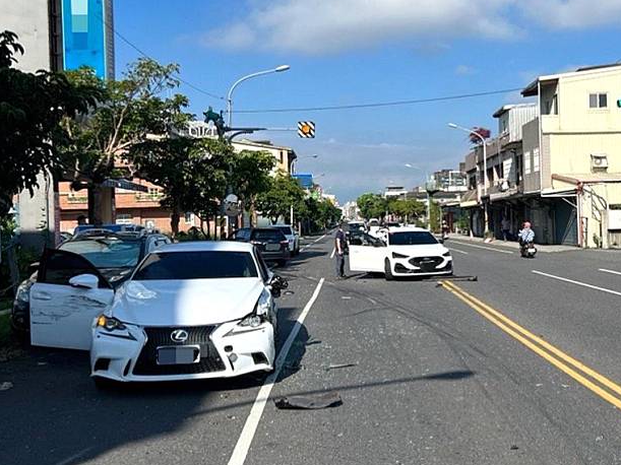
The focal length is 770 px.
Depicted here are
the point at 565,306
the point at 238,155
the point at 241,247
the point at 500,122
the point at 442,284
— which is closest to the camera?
the point at 241,247

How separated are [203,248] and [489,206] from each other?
5806cm

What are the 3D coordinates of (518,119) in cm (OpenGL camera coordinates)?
(1544, 840, -5718)

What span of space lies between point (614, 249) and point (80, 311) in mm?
33733

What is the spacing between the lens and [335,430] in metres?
6.28

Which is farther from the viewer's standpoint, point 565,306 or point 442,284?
point 442,284

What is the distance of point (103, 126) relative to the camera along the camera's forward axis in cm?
2379

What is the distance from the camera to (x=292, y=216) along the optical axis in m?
75.9

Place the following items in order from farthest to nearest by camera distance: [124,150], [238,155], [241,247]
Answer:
[238,155] > [124,150] > [241,247]

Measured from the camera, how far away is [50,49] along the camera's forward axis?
20963 mm

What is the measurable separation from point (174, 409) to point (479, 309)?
836cm

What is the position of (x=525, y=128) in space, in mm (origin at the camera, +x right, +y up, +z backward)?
(13497, 6526, -48341)

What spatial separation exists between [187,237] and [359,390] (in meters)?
29.7

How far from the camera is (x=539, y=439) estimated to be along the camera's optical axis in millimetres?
5929

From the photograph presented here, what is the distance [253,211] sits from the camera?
64.9 m

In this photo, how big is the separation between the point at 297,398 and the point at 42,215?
50.2ft

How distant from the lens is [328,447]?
19.1 ft

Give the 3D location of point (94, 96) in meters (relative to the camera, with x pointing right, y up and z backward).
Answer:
(-3.07, 1.92, -10.93)

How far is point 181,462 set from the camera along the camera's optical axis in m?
5.53

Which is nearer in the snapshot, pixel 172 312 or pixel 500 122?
pixel 172 312

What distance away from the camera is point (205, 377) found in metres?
7.43

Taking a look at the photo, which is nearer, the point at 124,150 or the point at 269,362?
the point at 269,362

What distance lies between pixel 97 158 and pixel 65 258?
14.4 m
